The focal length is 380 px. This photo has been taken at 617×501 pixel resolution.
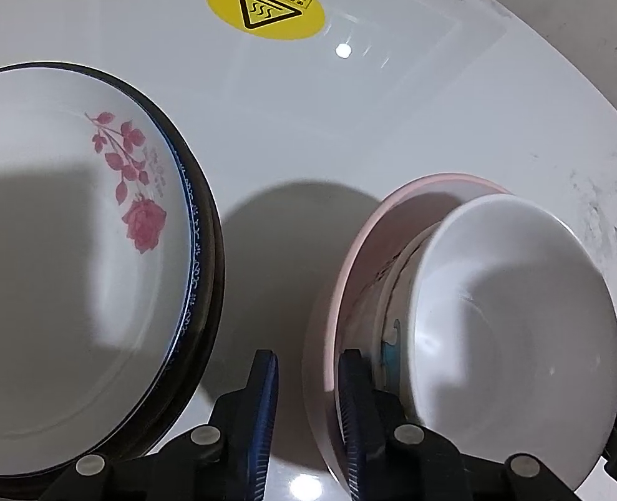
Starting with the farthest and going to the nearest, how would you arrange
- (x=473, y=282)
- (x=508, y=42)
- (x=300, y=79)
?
1. (x=508, y=42)
2. (x=300, y=79)
3. (x=473, y=282)

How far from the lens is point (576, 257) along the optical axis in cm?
13.6

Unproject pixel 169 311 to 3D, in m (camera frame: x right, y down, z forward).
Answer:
(-0.052, 0.023, 0.136)

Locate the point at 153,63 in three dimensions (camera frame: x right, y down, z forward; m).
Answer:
(-0.095, -0.116, 0.204)

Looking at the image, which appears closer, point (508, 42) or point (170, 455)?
point (170, 455)

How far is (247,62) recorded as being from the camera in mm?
230

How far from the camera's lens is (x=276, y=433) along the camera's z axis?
0.17 m

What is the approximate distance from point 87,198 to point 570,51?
1.54 meters

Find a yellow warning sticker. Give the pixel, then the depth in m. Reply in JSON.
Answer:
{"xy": [264, 5], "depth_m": 0.257}

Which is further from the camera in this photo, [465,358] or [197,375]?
[465,358]

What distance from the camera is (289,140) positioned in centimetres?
22.1

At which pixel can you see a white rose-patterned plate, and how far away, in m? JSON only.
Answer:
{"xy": [1, 276], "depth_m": 0.130}

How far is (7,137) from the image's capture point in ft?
0.45

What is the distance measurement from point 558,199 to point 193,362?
0.36 m

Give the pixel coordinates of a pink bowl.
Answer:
(364, 246)

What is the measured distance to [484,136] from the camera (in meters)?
0.30

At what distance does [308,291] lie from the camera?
0.20 metres

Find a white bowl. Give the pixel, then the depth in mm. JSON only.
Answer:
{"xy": [513, 339], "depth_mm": 160}

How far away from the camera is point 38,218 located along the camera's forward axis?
0.14 meters

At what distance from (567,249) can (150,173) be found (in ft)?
0.59

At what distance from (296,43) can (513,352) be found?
0.24 metres
